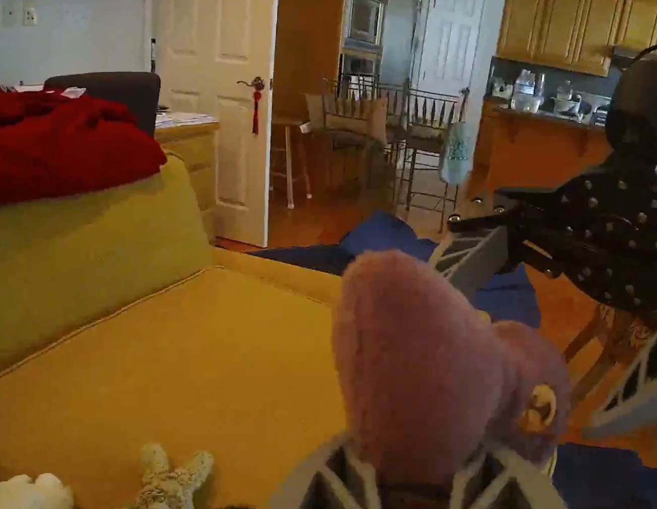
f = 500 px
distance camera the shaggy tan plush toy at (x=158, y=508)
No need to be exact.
0.40 meters
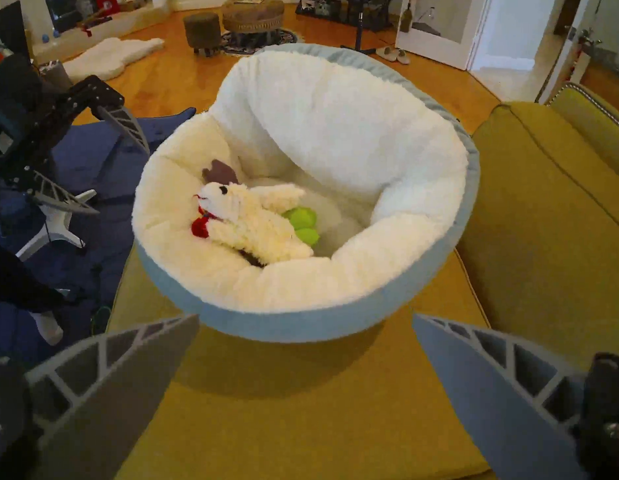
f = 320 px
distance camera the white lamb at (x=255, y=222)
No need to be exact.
0.40 meters
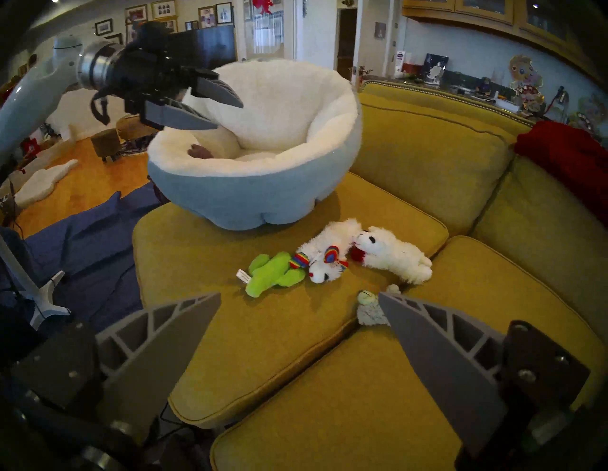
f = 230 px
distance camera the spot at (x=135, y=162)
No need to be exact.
2.49 meters
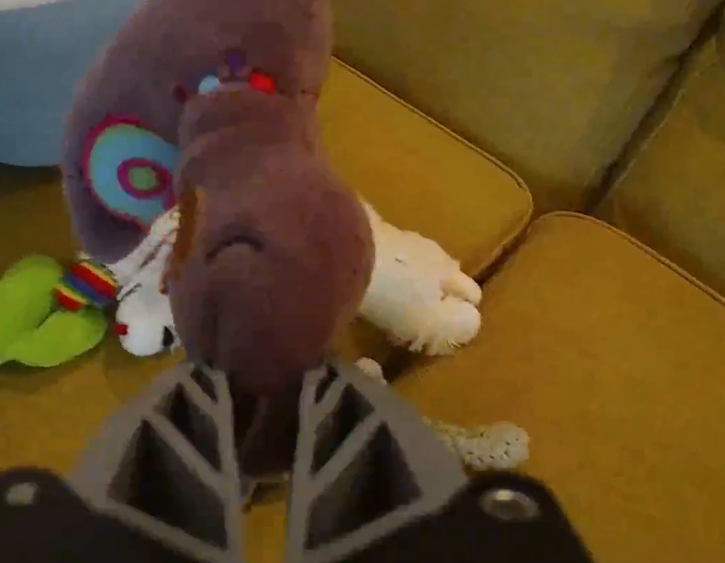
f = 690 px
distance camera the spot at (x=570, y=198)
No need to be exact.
0.69 meters
